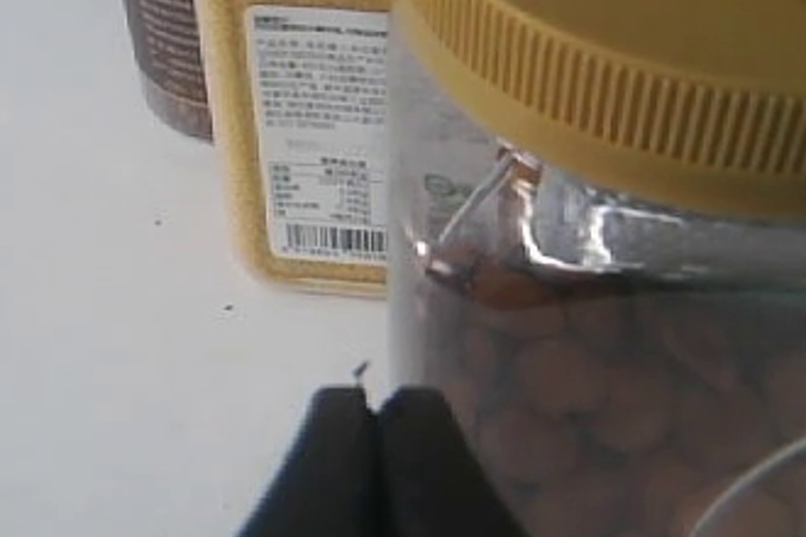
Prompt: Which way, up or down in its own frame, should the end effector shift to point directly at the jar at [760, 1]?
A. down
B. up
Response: B. up

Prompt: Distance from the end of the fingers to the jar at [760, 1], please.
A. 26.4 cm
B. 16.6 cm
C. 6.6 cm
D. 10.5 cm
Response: C. 6.6 cm

